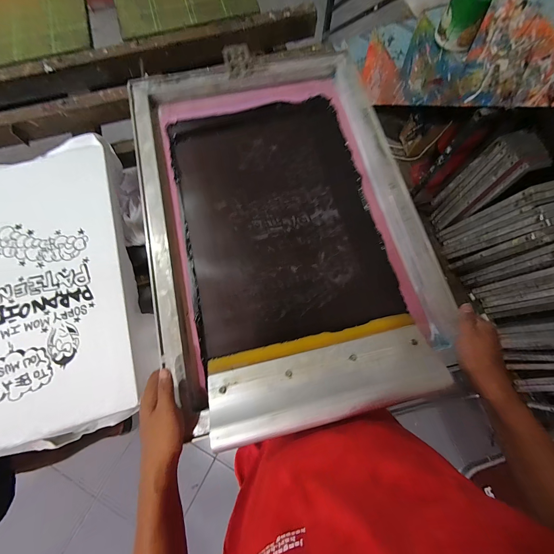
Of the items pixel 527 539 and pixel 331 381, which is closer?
pixel 527 539

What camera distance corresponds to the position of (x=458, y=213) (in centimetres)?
125.5

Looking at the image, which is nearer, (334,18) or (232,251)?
(232,251)

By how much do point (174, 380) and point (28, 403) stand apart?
334 millimetres

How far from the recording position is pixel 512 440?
0.330 metres

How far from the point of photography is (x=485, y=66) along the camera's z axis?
827 millimetres

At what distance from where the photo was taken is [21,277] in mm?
539

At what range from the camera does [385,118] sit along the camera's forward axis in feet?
4.926

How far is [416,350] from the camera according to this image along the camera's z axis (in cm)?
38.2

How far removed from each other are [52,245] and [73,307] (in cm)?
15.3

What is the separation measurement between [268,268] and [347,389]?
222 millimetres

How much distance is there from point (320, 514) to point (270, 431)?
4.36 inches

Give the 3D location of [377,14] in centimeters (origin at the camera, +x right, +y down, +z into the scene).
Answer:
(54.0, -140.0, 139.9)

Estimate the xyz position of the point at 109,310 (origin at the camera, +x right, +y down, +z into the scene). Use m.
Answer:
(-0.335, 0.068, 0.521)

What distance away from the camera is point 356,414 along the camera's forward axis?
34.4 cm

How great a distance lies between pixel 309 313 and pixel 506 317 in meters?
1.311

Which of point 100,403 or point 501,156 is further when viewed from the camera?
point 501,156

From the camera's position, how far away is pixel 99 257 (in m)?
0.553

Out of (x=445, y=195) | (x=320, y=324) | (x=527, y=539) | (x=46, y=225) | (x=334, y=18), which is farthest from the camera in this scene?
(x=334, y=18)

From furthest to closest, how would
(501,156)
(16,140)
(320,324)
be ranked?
1. (501,156)
2. (16,140)
3. (320,324)

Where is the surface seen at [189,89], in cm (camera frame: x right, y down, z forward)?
(-18.0, -38.4, 53.8)

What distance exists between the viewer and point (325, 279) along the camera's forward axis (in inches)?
17.34

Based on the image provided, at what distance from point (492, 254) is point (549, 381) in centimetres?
55.4
